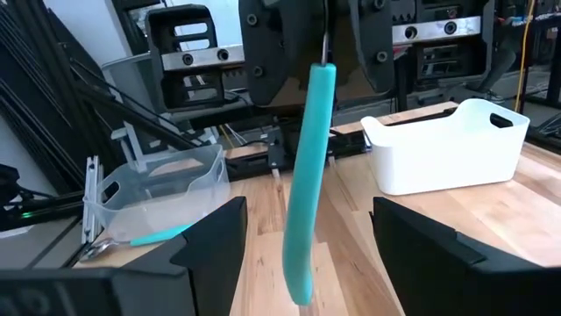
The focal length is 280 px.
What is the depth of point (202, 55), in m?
0.158
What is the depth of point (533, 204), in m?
0.329
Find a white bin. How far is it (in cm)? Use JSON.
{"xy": [441, 154], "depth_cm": 36.4}
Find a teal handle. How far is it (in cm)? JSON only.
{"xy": [318, 111], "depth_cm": 9.7}
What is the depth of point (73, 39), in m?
2.660
